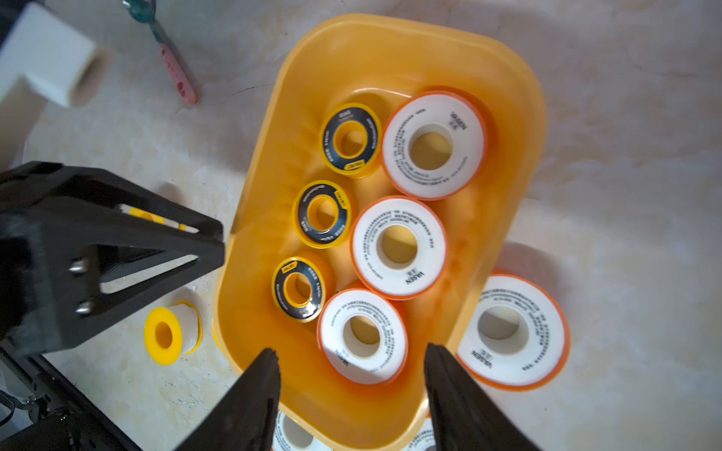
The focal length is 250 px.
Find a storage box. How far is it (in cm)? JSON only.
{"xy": [371, 58], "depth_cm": 18.9}
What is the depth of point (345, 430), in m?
0.170
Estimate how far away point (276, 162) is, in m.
0.198
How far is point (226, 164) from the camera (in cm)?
27.5
